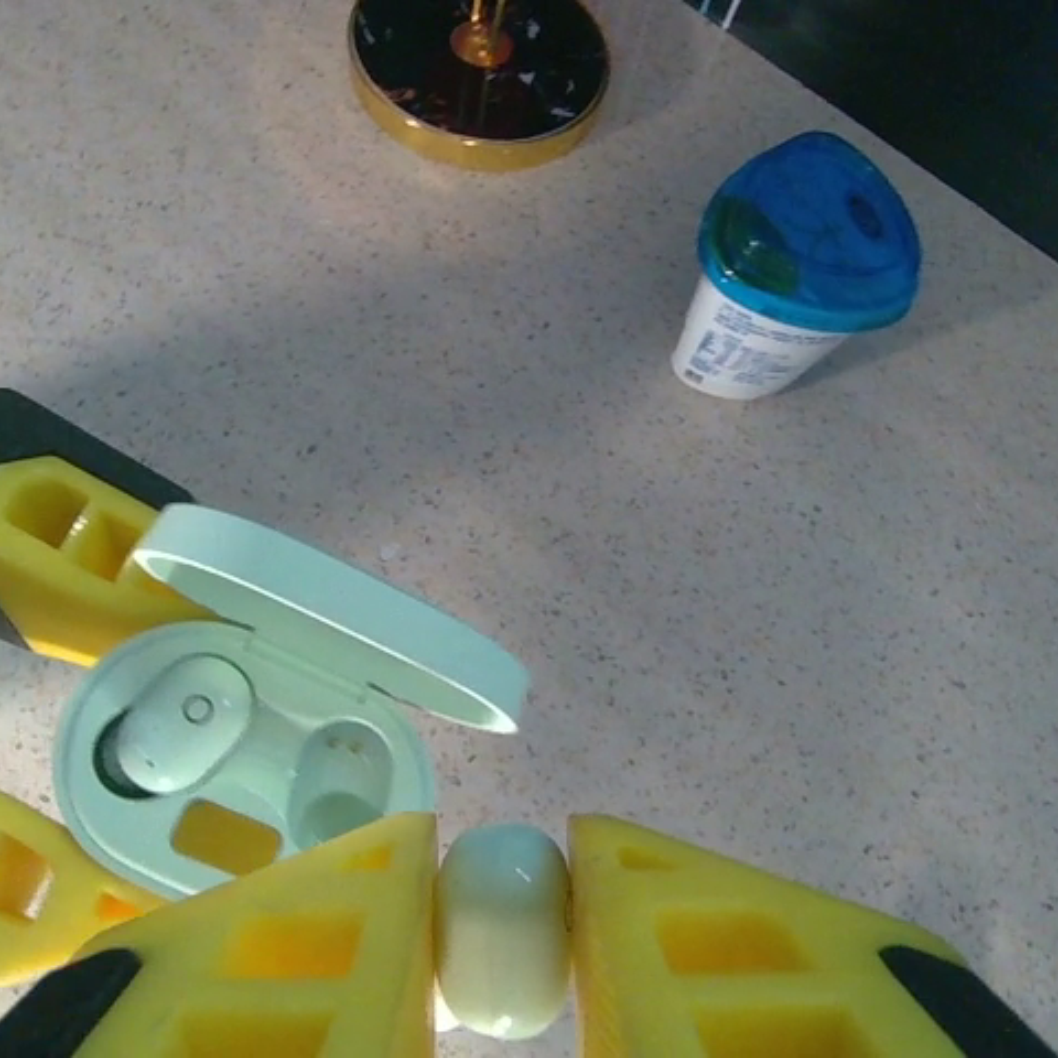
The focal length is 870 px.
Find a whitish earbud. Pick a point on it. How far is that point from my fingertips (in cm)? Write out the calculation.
Where the fingertips would meet: at (503, 858), depth ~ 9.3 cm
Whitish earbud: at (190, 715), depth ~ 12.8 cm
Ahead = object depth - fingertip depth = 12.8 - 9.3 = 3.5 cm
Right of the fingertips ~ -4.6 cm
Down from the fingertips ~ -0.8 cm
Total distance = sqrt(ahead**2 + right**2 + down**2) = sqrt(3.5**2 + (-4.6)**2 + (-0.8)**2) = 5.8 cm
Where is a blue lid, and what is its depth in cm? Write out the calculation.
Pixel: (807, 241)
Opposite edges: (739, 171), (891, 322)
Span in pixels = sqrt((891 - 739)**2 + (322 - 171)**2) = 214 px
True span ~ 9.3 cm
Distance from the camera = focal length * true span / span in pixels = 870 * 9.3 / 214 = 37.8 cm
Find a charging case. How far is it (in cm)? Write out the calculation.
Pixel: (338, 651)
Opposite edges: (102, 661), (432, 808)
Span in pixels = sqrt((432 - 102)**2 + (808 - 661)**2) = 361 px
True span ~ 5.6 cm
Distance from the camera = focal length * true span / span in pixels = 870 * 5.6 / 361 = 13.5 cm
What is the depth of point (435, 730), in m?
0.377
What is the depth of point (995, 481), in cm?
46.4
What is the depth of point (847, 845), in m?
0.383
